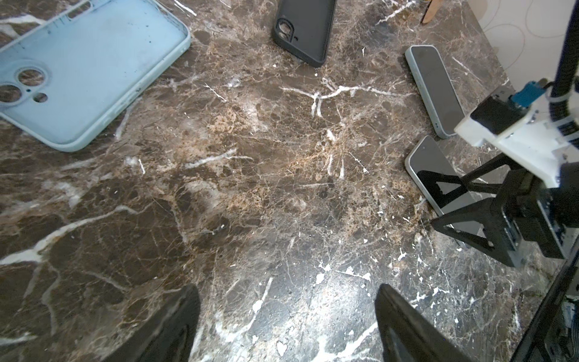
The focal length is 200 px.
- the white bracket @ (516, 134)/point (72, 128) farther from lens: The white bracket @ (516, 134)
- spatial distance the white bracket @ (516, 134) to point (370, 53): 20.1 centimeters
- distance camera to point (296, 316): 18.3 centimeters
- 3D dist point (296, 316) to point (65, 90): 25.6 centimeters
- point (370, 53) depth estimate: 30.3 centimeters
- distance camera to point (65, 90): 15.7 centimeters
